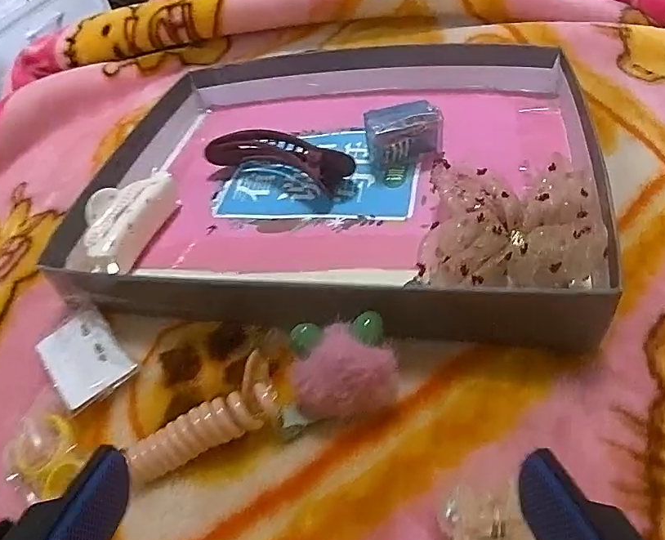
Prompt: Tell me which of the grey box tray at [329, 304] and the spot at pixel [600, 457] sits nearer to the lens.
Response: the spot at pixel [600, 457]

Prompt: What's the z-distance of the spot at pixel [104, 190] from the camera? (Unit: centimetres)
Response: 29.7 centimetres

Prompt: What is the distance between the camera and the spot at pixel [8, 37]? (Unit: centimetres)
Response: 110.9 centimetres

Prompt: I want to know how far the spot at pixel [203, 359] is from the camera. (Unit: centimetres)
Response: 23.7 centimetres

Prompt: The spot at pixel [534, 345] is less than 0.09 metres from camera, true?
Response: no

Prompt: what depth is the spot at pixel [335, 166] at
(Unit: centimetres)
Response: 28.5 centimetres

